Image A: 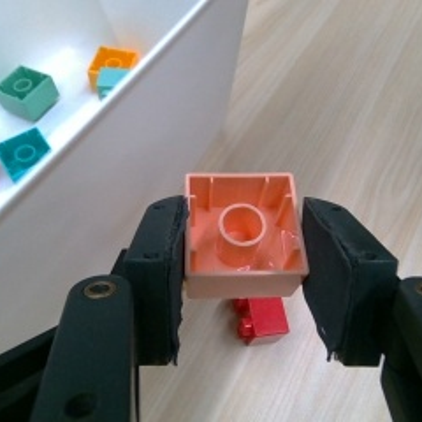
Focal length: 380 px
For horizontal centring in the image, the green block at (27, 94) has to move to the right.
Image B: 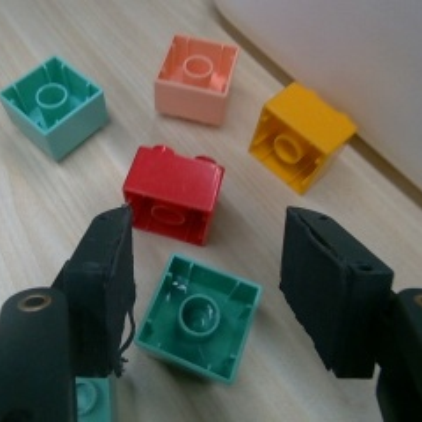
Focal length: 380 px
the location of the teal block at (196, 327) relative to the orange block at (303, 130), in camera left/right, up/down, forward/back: 40 mm to the left, 68 mm down and 16 mm back
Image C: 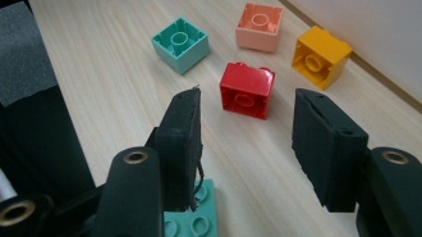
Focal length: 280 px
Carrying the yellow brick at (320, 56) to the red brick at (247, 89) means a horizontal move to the left in the frame.
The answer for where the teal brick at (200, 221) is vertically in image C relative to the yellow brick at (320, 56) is down.
